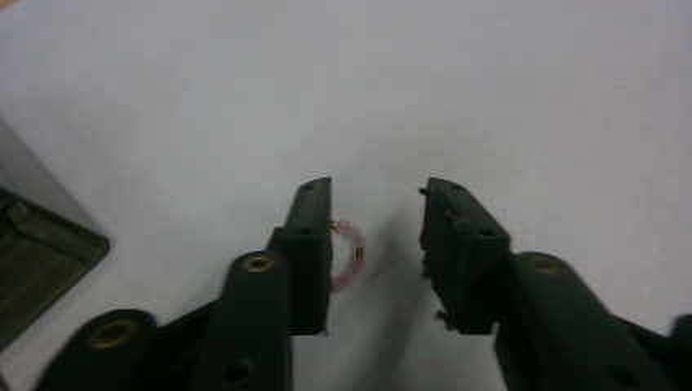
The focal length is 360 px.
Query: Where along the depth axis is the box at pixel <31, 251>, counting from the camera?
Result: Maybe 11.0 cm.
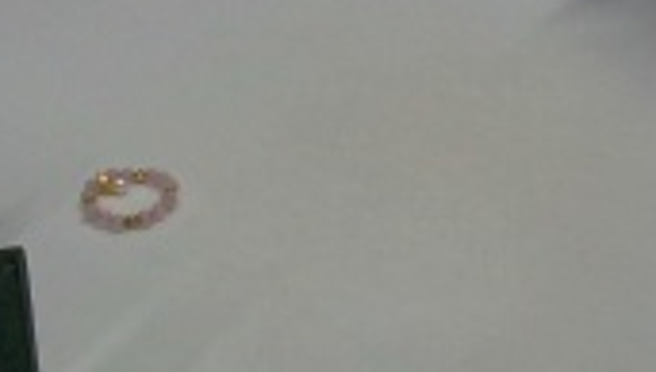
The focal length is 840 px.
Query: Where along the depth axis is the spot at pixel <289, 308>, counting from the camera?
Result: Maybe 21.4 cm.
